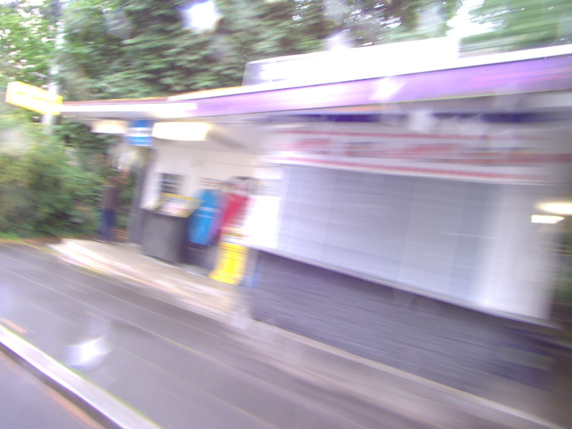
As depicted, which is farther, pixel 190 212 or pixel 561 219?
pixel 190 212

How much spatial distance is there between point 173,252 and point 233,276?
1546mm

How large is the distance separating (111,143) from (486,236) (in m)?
13.4

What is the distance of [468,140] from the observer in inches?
148

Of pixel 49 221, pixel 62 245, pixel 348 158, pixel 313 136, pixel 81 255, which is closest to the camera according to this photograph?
pixel 348 158

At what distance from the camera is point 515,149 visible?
11.6 ft

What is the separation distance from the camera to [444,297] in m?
3.66

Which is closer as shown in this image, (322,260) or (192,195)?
(322,260)

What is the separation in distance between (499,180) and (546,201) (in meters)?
1.70

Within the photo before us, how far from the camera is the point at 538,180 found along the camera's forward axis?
3.38 metres

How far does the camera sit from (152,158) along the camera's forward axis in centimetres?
1006

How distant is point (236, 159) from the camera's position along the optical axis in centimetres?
826

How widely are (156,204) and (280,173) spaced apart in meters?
4.85

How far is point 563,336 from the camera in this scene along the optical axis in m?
6.72

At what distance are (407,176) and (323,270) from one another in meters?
1.54

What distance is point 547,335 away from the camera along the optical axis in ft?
22.5

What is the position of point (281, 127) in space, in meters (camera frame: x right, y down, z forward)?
(-0.05, -1.03, 4.36)

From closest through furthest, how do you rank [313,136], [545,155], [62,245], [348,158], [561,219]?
[545,155], [348,158], [313,136], [561,219], [62,245]

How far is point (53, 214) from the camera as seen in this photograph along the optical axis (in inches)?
422

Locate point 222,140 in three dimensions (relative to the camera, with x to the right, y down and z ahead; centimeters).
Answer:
(-125, -139, 700)

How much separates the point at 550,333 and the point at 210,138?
7674mm

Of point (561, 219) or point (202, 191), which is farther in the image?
point (202, 191)

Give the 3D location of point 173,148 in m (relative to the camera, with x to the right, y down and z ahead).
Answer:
(-3.03, -1.71, 9.66)
